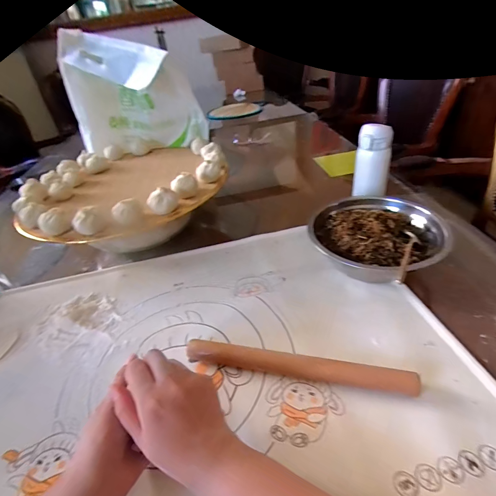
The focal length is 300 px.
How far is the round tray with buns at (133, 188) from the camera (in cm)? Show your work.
Endpoints: (12, 203), (226, 177)
Physical size ≈ 42.4 cm
Size in pixels = sqrt((226 - 12)^2 + (203 - 177)^2) = 216 px
Distance from the camera = focal length * physical size / size in pixels = 300 * 42.4 / 216 = 58.9 cm
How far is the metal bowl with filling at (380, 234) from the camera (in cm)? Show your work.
Endpoints: (308, 236), (452, 236)
Physical size ≈ 24.0 cm
Size in pixels = 452 - 308 = 144 px
Distance from the camera = focal length * physical size / size in pixels = 300 * 24.0 / 144 = 50.0 cm
